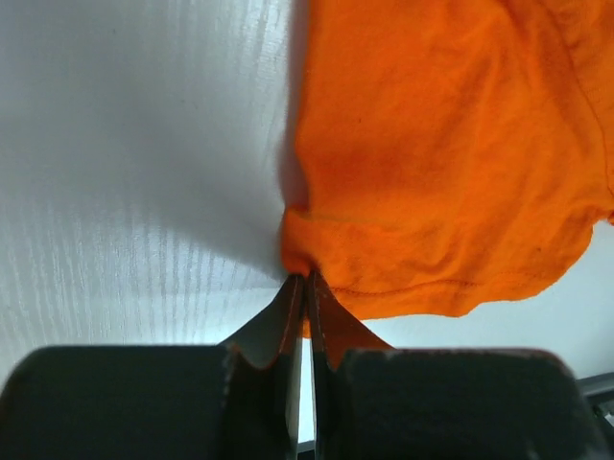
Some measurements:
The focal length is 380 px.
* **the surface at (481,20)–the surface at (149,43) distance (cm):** 9.4
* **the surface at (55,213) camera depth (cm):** 10.3
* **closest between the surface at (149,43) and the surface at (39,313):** surface at (149,43)
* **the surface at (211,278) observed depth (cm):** 13.6
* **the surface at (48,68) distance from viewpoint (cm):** 8.3
